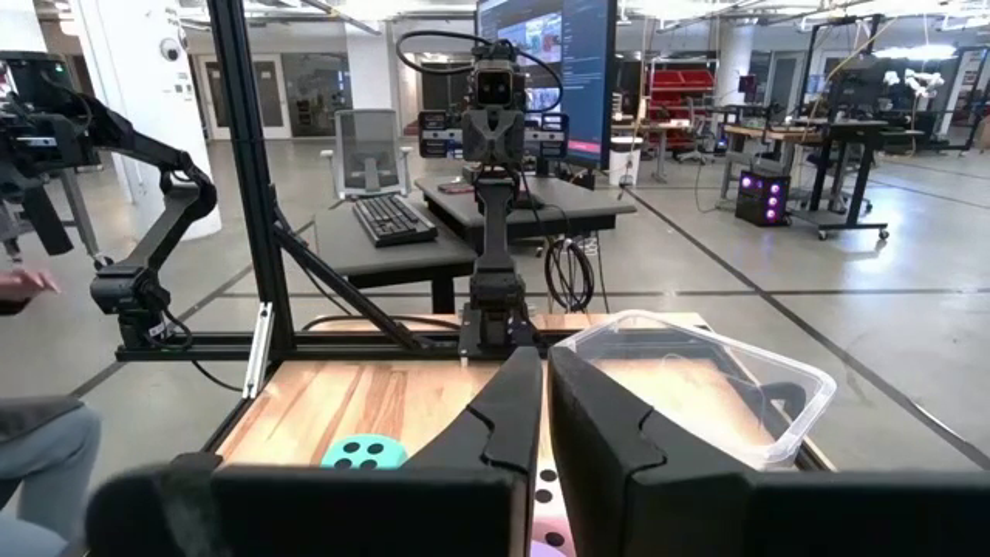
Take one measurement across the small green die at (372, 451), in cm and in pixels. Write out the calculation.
Actual span ≈ 8.1 cm
Edge pixels: (327, 451), (406, 451)
Span in the image = 406 - 327 = 79 px
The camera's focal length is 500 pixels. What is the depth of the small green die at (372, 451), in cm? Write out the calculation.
Distance from the camera = focal length * actual span / span in the image = 500 * 8.1 / 79 = 51.3 cm
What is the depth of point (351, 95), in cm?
550.0
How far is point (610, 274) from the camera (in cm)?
352.2
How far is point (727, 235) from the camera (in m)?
4.273
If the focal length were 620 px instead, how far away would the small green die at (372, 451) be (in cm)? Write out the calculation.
Distance from the camera = focal length * actual span / span in the image = 620 * 8.1 / 79 = 63.6 cm
